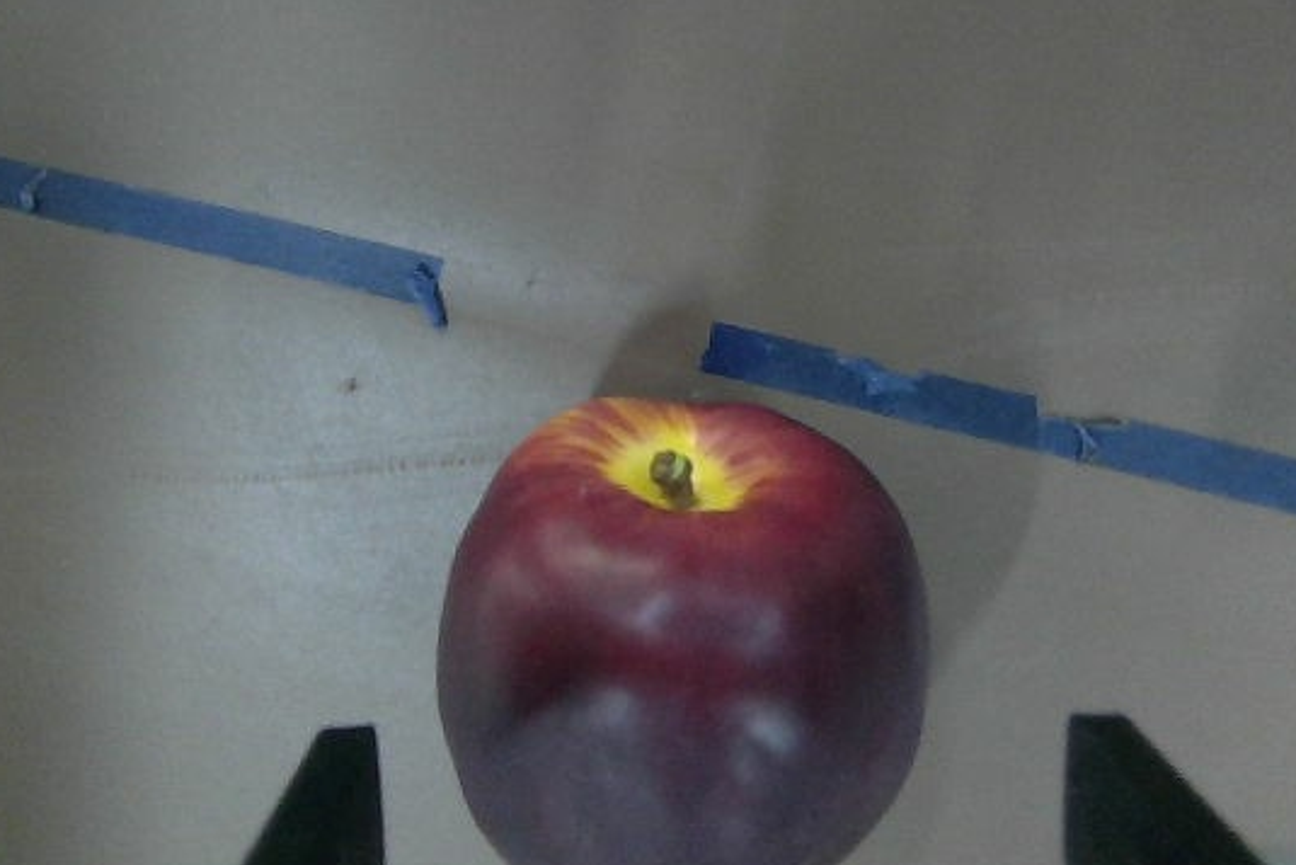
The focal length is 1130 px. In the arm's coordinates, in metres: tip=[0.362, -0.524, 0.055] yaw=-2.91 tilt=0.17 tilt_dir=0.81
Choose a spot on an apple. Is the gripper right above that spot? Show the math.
Apple: at (684, 640)
Spot straight below the gripper: (715, 744)
Gap right in the image: about -0.004 m
Gap up in the image: about 0.018 m
Image right, in the arm's axes = (cos(yaw), sin(yaw)) = (cos(-2.91), sin(-2.91)) = (-0.973, -0.230)
Image up, in the arm's axes = (-sin(yaw), cos(yaw)) = (0.230, -0.973)
Move = gap right * image right + gap up * image up = -0.004 * (-0.973, -0.230) + 0.018 * (0.230, -0.973) = (0.008, -0.017) m
Target = tip + move = (0.362, -0.524) + (0.008, -0.017) = (0.370, -0.541) m
Distance to move = sqrt(0.008^2 + (-0.017)^2) = 0.019 m
Lined up (within 0.02 m)? 0.019 < 0.02, so yes
